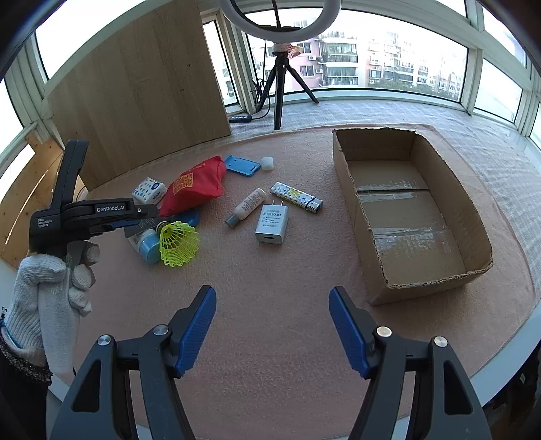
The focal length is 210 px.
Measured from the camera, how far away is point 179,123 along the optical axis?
427mm

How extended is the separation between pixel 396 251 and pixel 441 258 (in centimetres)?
7.3

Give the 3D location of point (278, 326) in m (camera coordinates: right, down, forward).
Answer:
(0.008, 0.099, 0.213)

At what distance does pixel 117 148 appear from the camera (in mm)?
435

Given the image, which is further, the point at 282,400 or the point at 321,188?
the point at 321,188

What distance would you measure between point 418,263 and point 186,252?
0.31 metres

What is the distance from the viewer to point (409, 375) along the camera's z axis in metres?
0.15

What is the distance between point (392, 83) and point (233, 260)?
743 mm

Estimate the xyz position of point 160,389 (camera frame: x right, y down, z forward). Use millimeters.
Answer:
(-34, 47, 44)

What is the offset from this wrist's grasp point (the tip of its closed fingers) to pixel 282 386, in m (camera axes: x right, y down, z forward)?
(0.010, 0.119, 0.045)

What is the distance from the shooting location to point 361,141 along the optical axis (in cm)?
30.2

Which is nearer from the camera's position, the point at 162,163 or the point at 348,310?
the point at 348,310

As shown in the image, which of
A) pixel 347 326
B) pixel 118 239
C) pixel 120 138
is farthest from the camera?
pixel 120 138

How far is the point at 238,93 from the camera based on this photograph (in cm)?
48.2

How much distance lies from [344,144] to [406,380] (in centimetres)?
34.8

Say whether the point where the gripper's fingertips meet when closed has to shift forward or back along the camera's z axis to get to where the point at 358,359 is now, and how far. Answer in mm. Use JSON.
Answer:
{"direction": "back", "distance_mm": 62}

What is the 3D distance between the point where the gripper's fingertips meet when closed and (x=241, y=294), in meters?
0.12

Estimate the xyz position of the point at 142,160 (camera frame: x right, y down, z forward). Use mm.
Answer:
(-364, -209, 480)

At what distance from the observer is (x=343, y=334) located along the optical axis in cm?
8.8

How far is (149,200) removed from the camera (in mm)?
346

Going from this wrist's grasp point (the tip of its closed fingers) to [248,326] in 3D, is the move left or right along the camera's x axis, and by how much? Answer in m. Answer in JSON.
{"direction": "left", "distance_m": 0.028}

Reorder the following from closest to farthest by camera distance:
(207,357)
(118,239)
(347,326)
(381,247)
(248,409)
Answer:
(347,326) < (248,409) < (207,357) < (381,247) < (118,239)

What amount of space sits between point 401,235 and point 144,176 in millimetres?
563

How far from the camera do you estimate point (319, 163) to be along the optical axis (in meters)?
0.35

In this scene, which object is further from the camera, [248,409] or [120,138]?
[120,138]

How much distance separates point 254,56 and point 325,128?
298 mm

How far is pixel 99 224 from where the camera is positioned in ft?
0.52
